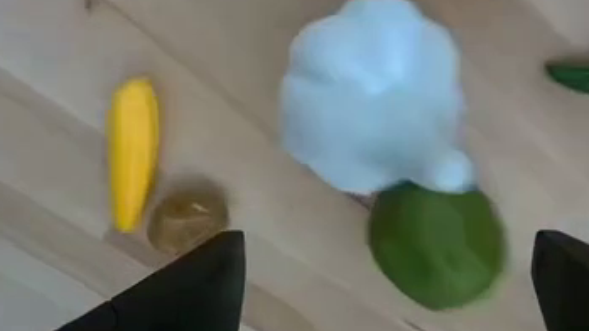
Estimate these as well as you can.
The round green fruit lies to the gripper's right.
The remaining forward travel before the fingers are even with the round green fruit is 0.066 m.
